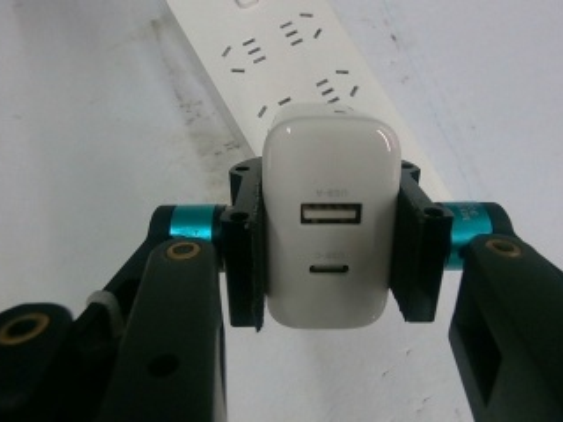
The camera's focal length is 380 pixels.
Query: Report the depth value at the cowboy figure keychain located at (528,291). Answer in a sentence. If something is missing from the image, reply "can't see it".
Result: can't see it
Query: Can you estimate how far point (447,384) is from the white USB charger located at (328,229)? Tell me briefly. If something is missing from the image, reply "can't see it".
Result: Somewhere around 18.8 cm.
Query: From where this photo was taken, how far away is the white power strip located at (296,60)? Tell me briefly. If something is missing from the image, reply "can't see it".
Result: Roughly 22.4 cm.
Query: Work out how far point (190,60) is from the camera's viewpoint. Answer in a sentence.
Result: The camera is 25.1 cm from point (190,60).
